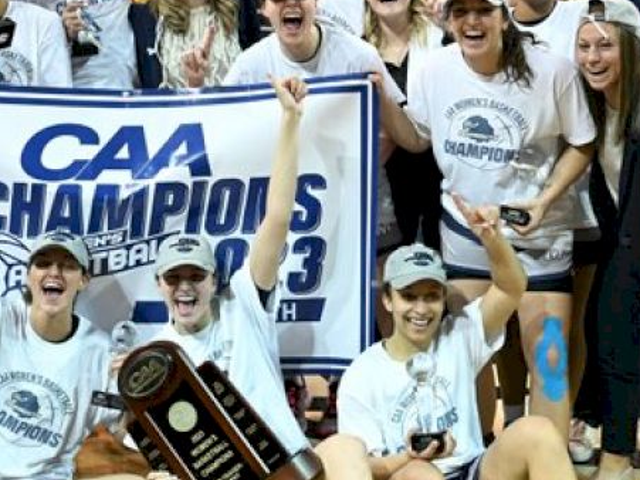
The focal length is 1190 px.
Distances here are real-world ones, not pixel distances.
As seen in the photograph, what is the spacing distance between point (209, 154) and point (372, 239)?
0.58 meters

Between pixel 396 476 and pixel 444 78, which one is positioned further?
pixel 444 78

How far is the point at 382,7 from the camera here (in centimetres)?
400

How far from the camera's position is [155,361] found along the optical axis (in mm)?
2872

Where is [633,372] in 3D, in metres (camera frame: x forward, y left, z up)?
(3.68, -0.94, -0.40)

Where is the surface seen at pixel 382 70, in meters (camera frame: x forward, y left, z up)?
(3.70, -0.19, 0.52)

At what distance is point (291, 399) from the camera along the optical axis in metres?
4.07

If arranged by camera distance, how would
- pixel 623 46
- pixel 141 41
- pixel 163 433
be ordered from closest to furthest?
pixel 163 433, pixel 623 46, pixel 141 41

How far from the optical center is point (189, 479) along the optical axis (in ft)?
9.59

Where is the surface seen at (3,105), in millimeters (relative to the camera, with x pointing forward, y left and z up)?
(3562, 966, 410)

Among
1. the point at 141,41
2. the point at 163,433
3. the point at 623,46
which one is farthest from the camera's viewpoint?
the point at 141,41

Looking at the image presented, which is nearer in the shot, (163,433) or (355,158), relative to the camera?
(163,433)

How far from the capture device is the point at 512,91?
140 inches

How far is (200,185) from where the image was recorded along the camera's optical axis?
145 inches

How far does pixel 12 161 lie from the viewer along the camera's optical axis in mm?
3592

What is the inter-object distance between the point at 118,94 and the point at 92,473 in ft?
4.32

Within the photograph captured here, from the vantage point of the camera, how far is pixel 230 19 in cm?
415

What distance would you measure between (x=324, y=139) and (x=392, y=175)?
38 centimetres

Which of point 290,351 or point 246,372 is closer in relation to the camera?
point 246,372

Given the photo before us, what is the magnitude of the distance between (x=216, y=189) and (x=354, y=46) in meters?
0.62

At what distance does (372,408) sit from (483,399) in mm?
750

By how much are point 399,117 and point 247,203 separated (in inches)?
21.2

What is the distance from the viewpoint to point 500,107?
3.55 meters
